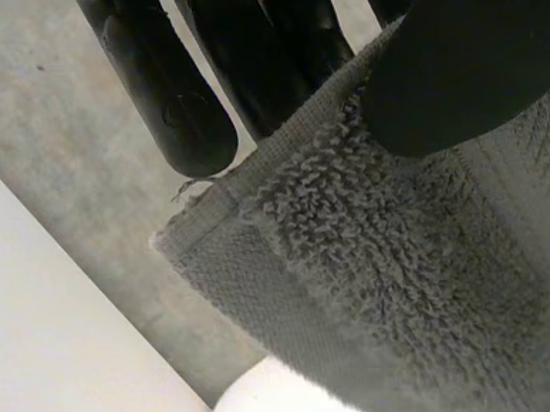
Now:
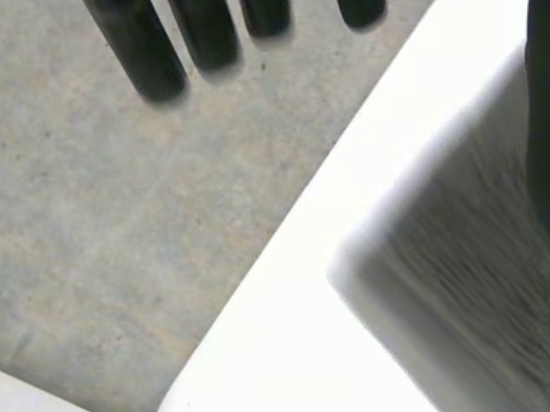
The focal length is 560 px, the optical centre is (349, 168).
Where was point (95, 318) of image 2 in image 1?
[205, 317]
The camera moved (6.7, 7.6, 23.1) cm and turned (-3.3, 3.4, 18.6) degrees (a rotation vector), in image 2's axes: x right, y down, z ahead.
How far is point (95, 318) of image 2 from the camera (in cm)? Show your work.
Match in image 1: (205, 317)
Lens distortion: small
Corrected for the turn = (205, 317) rotated by (3.3, -3.4, -18.6) degrees = (222, 329)
Disparity in x = 222 − 95 = 127 px
Pixels from centre = 222 − 349 = -127 px
Depth = (focal length × move right − pixels from centre × move ahead) ÷ disparity = (560 × 6.7 − (-127) × 23.1) ÷ 127 = (3752 − (-2933.7)) ÷ 127 = 6685.7 ÷ 127 = 52.6 cm
